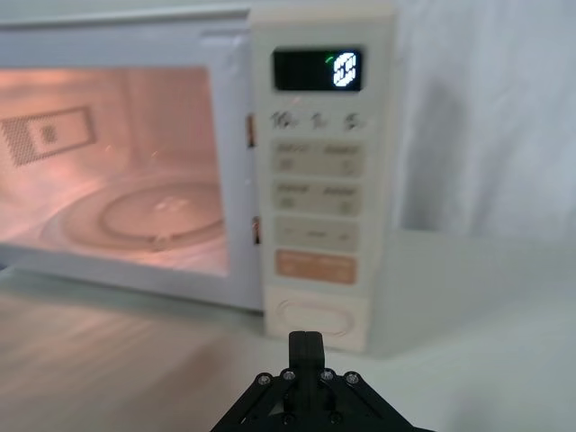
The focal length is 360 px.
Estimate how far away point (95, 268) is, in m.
0.352
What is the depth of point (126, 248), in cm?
35.9
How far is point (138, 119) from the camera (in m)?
0.564
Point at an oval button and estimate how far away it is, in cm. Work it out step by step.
Position in the image: (301, 315)
Endpoints: (276, 311), (353, 324)
Apparent size = sqrt((353 - 276)^2 + (324 - 311)^2) = 78 px
True size: about 6.0 cm
Distance from the camera = focal length * true size / apparent size = 360 * 6.0 / 78 = 27.7 cm
